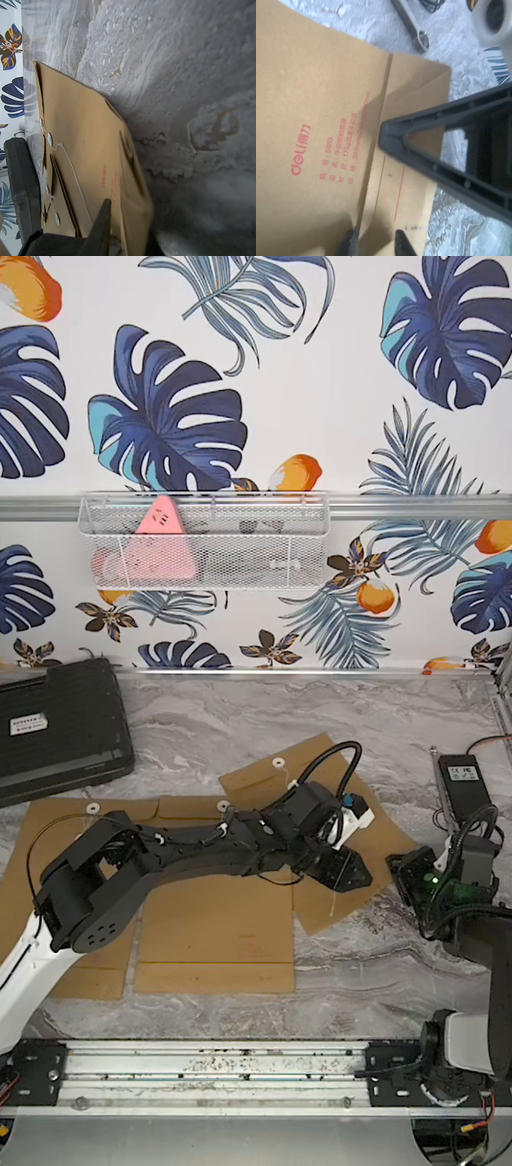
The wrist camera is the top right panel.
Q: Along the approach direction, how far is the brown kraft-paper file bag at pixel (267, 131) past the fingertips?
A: Approximately 1.1 centimeters.
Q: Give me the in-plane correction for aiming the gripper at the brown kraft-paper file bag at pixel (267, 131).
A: Translate 5.0 centimeters to the left and 5.7 centimeters up.
